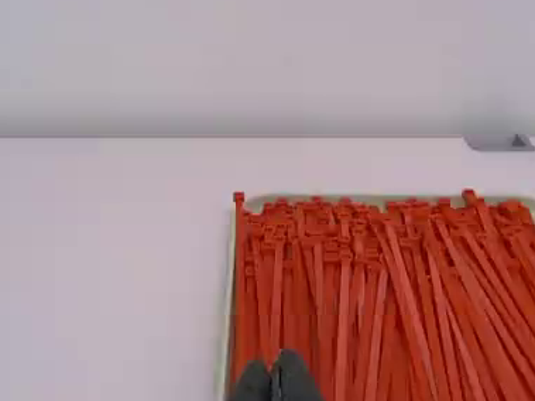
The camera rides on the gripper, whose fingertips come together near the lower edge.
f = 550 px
The gripper needs to line up with the tray at (227, 307); what side-to-side move does that take (cm)? No need to be exact. Use a full sentence.
Answer: Lining my fingers up with the tray at (227, 307) takes a sideways move of 3 cm to the left.
Project the fingertip-to-tray at (227, 307) vector onto the approach axis: how long is it (cm)? No need to be exact. Use a full sentence.
Answer: For the fingertips to be even with the tray at (227, 307), the arm must advance 21 cm.
